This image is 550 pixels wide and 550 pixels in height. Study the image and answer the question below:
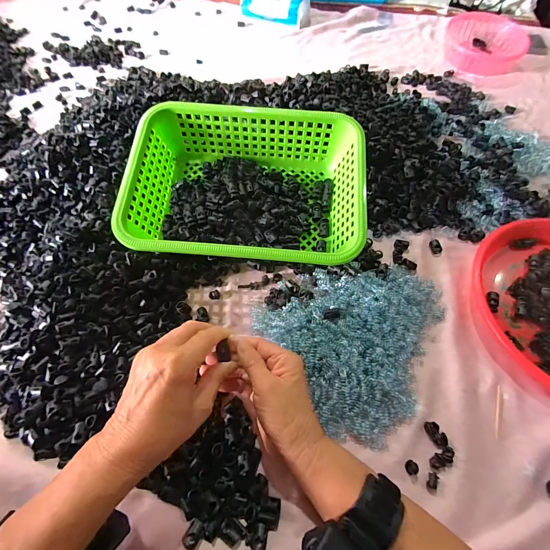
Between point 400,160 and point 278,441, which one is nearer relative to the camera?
point 278,441

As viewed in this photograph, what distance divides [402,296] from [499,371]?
137 millimetres

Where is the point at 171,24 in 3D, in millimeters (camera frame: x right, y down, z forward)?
(-274, -663, 785)

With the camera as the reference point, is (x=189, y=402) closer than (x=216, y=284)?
Yes

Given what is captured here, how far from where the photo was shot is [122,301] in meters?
0.377

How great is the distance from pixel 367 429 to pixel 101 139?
52.8 centimetres

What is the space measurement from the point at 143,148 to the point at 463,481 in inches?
20.91

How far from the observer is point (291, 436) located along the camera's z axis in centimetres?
26.7

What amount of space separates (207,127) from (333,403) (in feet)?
1.327

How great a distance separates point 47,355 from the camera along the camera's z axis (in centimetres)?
33.6

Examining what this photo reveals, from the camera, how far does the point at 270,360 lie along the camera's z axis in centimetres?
31.5

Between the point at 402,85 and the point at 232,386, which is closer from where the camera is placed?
the point at 232,386

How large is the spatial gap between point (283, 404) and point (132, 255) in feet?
0.892

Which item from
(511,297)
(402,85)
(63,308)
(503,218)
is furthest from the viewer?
(402,85)

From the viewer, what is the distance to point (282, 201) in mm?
434

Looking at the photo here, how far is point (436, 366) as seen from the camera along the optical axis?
1.165ft

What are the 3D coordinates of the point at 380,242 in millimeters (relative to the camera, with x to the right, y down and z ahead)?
(159, -49, 451)

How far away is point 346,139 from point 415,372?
1.032 feet

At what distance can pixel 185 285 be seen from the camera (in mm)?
419

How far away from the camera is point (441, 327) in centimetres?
37.9

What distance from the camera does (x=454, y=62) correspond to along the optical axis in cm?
66.3

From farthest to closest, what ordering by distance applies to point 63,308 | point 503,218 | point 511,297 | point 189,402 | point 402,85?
point 402,85 > point 503,218 > point 511,297 > point 63,308 > point 189,402

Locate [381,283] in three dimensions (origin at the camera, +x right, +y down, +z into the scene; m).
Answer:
(0.139, 0.011, 0.390)
